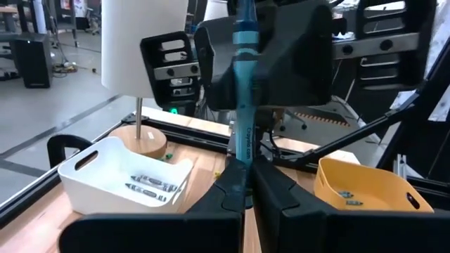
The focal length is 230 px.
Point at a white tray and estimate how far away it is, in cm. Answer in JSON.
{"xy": [107, 178], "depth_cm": 46.0}
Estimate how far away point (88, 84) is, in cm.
328.4
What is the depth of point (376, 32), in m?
0.138
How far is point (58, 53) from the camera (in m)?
3.928
